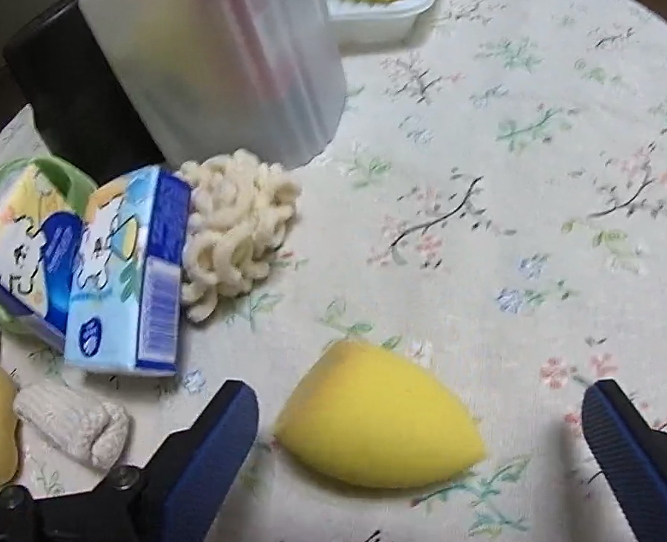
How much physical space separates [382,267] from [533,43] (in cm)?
19.4

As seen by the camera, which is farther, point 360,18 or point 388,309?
point 360,18

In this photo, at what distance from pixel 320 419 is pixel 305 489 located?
0.121ft

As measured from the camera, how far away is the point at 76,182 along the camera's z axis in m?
0.206

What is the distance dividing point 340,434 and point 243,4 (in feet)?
0.522

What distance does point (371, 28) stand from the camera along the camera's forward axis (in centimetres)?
26.3

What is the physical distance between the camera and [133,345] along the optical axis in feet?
0.463

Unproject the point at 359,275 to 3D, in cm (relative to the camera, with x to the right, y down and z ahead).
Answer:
(1.0, 0.2, 17.3)

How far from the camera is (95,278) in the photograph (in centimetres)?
15.7

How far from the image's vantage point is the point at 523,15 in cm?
27.1

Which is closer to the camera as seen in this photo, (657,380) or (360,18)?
(657,380)

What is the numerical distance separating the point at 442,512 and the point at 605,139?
179 millimetres

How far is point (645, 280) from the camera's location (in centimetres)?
13.8

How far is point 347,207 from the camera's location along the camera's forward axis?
0.195 m

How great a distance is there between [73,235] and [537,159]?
20.9 cm

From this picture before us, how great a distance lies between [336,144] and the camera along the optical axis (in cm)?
22.3

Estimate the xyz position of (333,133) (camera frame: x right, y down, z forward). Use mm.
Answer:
(-1, -70, 226)

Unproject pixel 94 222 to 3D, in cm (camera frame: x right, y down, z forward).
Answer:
(-9.9, -1.9, 16.7)

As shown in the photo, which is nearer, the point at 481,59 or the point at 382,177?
the point at 382,177

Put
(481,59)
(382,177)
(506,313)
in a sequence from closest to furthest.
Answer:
(506,313) → (382,177) → (481,59)

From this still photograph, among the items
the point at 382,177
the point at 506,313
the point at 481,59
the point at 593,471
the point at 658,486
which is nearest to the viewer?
the point at 658,486

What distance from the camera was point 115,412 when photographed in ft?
0.485

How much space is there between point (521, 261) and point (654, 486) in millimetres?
107
